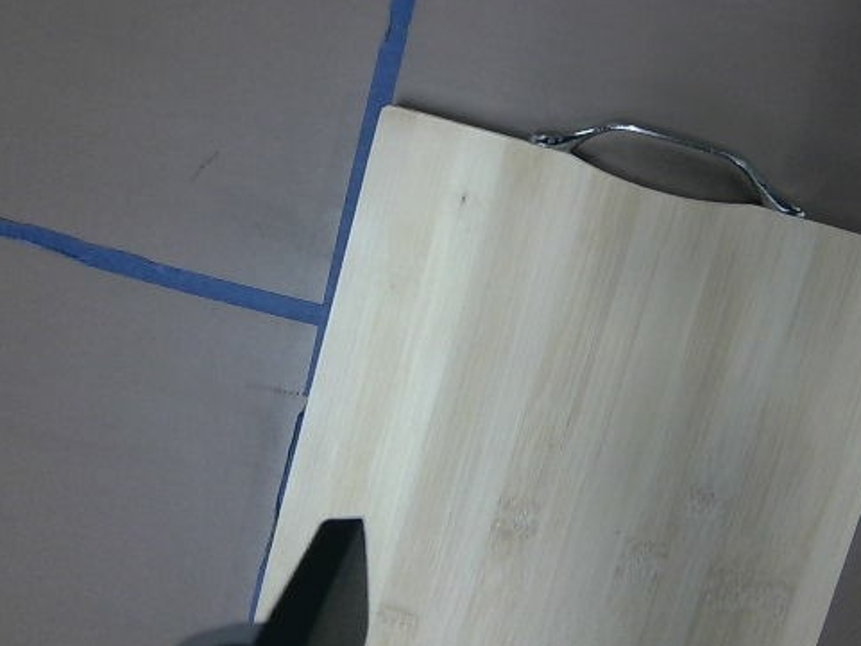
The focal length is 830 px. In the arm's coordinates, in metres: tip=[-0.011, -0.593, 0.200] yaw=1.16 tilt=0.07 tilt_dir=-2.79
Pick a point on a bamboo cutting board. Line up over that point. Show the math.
Bamboo cutting board: pixel (604, 401)
Where the gripper would land: (601, 350)
Offset right in the image: about 0.001 m
Offset up in the image: about -0.022 m
Image right, in the arm's axes = (cos(yaw), sin(yaw)) = (cos(1.16), sin(1.16)) = (0.399, 0.917)
Image up, in the arm's axes = (-sin(yaw), cos(yaw)) = (-0.917, 0.399)
Move = offset right * image right + offset up * image up = 0.001 * (0.399, 0.917) + (-0.022) * (-0.917, 0.399) = (0.021, -0.008) m
New position = tip + move = (-0.011, -0.593) + (0.021, -0.008) = (0.010, -0.601) m
Length of the move = sqrt(0.021^2 + (-0.008)^2) = 0.022 m
Lined up before the move (within 0.02 m)? 0.022 >= 0.02, so no
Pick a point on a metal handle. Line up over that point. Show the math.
Metal handle: pixel (548, 140)
Where the gripper would land: (601, 350)
Offset right in the image: about -0.021 m
Offset up in the image: about 0.088 m
Image right, in the arm's axes = (cos(yaw), sin(yaw)) = (cos(1.16), sin(1.16)) = (0.399, 0.917)
Image up, in the arm's axes = (-sin(yaw), cos(yaw)) = (-0.917, 0.399)
Move = offset right * image right + offset up * image up = -0.021 * (0.399, 0.917) + 0.088 * (-0.917, 0.399) = (-0.089, 0.016) m
New position = tip + move = (-0.011, -0.593) + (-0.089, 0.016) = (-0.100, -0.577) m
Length of the move = sqrt((-0.089)^2 + 0.016^2) = 0.090 m
Lined up before the move (within 0.02 m)? 0.090 >= 0.02, so no
